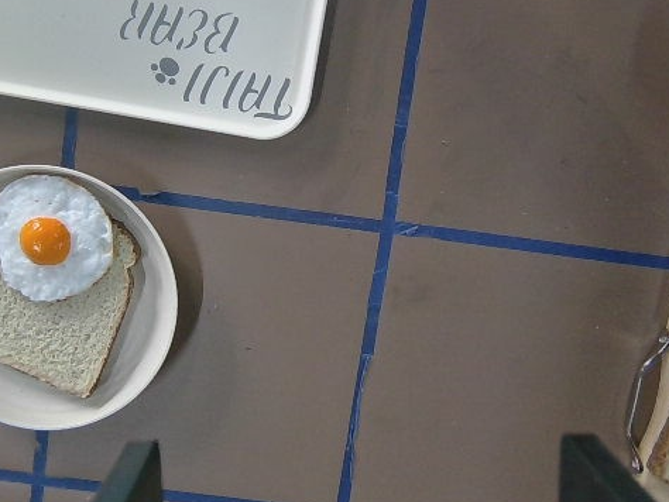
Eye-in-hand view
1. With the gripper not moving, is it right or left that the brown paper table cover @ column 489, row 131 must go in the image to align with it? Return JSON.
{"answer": "left"}
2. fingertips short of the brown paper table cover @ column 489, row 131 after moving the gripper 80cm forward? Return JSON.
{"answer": false}
